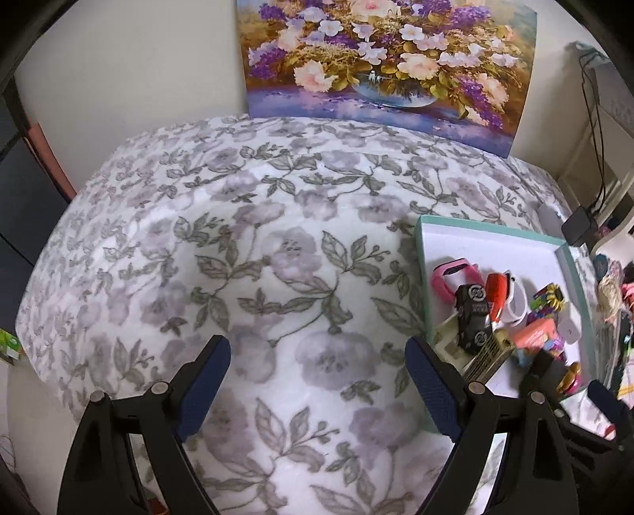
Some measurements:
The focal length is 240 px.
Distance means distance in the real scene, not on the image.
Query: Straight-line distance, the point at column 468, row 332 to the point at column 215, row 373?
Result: about 19.5 centimetres
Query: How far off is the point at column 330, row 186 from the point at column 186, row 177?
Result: about 26.3 centimetres
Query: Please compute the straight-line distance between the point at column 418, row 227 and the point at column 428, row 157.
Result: about 20.0 centimetres
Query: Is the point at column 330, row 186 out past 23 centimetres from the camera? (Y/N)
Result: Y
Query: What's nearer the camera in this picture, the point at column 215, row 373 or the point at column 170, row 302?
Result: the point at column 215, row 373
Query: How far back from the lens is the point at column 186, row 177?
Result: about 37.0 centimetres
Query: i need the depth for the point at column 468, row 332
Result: about 17.7 centimetres
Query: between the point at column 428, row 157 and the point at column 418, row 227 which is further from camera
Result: the point at column 428, row 157
